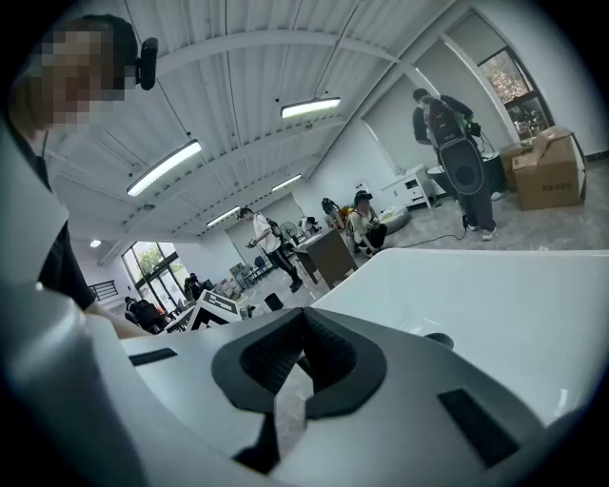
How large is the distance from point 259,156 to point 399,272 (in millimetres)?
3339

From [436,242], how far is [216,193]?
4.358 meters

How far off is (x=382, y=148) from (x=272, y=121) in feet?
7.882

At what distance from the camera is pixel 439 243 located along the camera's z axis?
52.40 inches

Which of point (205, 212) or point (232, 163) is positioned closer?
point (232, 163)

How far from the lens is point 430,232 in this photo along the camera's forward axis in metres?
1.621

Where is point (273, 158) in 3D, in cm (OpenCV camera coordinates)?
(-85.1, -201.8, 325.4)

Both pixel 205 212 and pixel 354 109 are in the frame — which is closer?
pixel 354 109

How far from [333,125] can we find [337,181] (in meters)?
1.994

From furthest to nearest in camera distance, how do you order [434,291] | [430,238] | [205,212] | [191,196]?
[205,212]
[191,196]
[430,238]
[434,291]

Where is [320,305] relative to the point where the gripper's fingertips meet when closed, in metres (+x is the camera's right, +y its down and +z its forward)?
(0.076, 0.320, 0.672)

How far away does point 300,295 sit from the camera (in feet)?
7.176

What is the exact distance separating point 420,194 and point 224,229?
17.090 feet

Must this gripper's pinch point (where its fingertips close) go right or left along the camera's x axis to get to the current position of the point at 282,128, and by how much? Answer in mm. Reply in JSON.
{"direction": "left", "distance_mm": 488}

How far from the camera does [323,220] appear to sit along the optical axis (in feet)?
15.310

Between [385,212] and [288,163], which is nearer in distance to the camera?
[385,212]

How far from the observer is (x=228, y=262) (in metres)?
4.351

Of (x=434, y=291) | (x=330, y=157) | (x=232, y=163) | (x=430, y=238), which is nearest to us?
(x=434, y=291)

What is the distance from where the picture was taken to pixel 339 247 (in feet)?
5.381

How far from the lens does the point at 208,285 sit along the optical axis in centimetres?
422.2

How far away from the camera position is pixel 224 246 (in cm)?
426.8

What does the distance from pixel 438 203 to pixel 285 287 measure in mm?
3388

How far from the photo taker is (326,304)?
782mm

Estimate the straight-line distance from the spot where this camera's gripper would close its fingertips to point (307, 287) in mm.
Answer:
2308

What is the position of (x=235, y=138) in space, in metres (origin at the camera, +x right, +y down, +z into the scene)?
(-1.183, -1.661, 1.937)

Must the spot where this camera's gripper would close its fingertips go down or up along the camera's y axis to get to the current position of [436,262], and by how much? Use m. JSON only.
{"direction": "down", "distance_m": 0.057}

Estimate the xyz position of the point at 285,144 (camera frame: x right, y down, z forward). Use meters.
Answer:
(-0.506, -2.198, 2.947)
